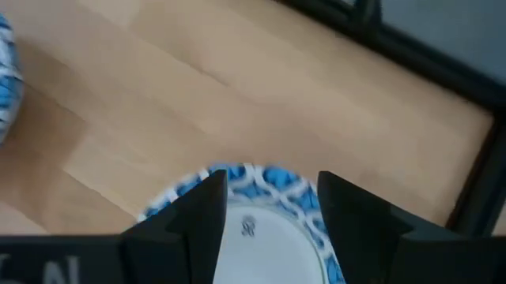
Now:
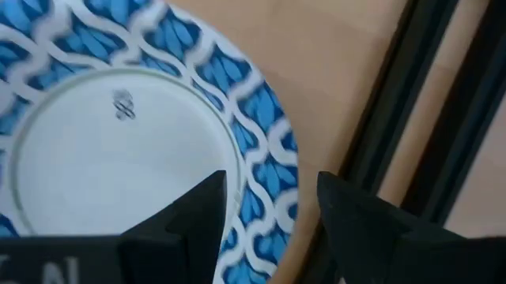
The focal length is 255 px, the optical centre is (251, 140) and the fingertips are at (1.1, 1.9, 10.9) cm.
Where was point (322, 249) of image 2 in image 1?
out of view
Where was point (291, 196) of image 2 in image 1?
out of view
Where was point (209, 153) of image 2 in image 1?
[304, 272]
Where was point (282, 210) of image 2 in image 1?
out of view
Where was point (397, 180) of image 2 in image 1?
out of view
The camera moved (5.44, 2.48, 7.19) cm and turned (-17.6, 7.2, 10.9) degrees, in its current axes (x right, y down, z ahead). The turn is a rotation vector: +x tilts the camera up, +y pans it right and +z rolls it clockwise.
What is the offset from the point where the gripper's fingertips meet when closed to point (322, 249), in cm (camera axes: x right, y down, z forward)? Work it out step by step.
Match in image 1: out of view, so can't triangulate
Estimated depth ≈ 16.9 cm
Right of the camera = (x − centre x) × depth ÷ focal length = (322 − 251) × 16.9 ÷ 255 = 4.7 cm
Down from the camera = (y − centre y) × depth ÷ focal length = (249 − 140) × 16.9 ÷ 255 = 7.2 cm
From the fingertips = (right, down, depth) − fingertips = (4.7, 7.2, 16.9) − (1.1, 1.9, 10.9) = (3.6, 5.3, 6.0) cm
Between the fingers? no
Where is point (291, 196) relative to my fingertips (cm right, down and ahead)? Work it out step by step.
Match in image 1: out of view, so can't triangulate
Estimated depth ≈ 13.5 cm
Right of the camera = (x − centre x) × depth ÷ focal length = (291 − 251) × 13.5 ÷ 255 = 2.1 cm
Down from the camera = (y − centre y) × depth ÷ focal length = (196 − 140) × 13.5 ÷ 255 = 3.0 cm
From the fingertips = (right, down, depth) − fingertips = (2.1, 3.0, 13.5) − (1.1, 1.9, 10.9) = (1.0, 1.1, 2.6) cm
Between the fingers? no
